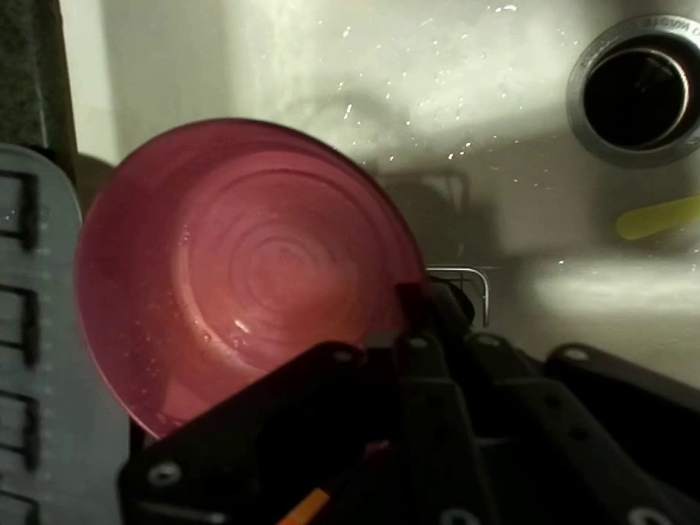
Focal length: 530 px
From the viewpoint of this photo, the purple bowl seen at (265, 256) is 0.201 metres away.
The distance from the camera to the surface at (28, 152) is 0.264 metres.
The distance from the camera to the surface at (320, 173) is 0.182 metres.
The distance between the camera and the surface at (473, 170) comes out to 0.460 metres.
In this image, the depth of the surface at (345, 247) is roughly 0.193 metres.
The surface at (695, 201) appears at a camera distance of 0.424 metres.
